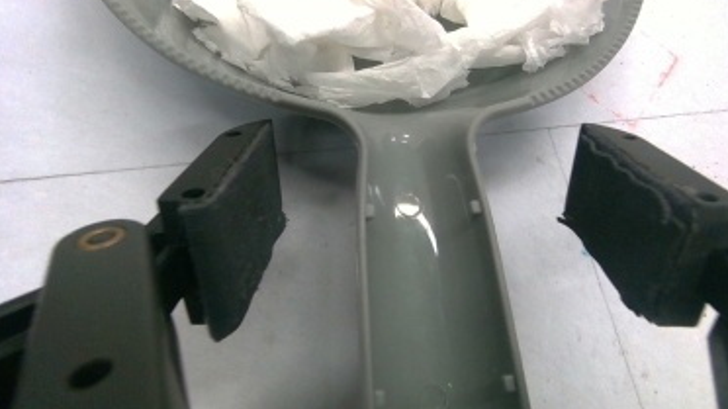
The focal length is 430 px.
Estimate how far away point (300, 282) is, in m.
0.112
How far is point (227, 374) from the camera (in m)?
0.101
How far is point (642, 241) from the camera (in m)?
0.077
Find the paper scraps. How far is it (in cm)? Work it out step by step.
Position in the image: (376, 14)
Edges: (194, 31), (601, 31)
Span in the image = 601 - 194 = 407 px
Actual span: about 10.5 cm
Depth = focal length * actual span / span in the image = 430 * 10.5 / 407 = 11.1 cm
